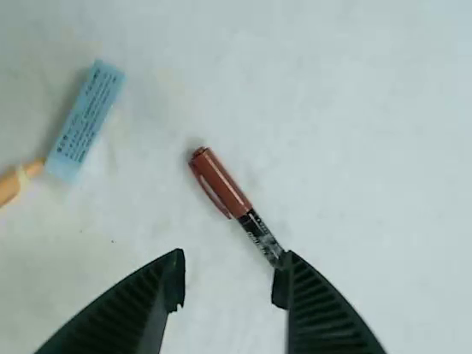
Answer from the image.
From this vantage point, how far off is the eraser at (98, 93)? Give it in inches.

The depth is 8.0 inches.

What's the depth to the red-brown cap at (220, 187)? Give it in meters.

The red-brown cap at (220, 187) sits about 0.219 meters away.

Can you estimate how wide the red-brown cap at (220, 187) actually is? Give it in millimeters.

About 18 millimeters, judging by the image.

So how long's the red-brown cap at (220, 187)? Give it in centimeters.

I'd put the red-brown cap at (220, 187) at 4.5 centimeters.

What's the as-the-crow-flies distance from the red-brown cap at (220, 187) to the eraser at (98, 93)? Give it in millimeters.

My estimate is 82 millimeters.

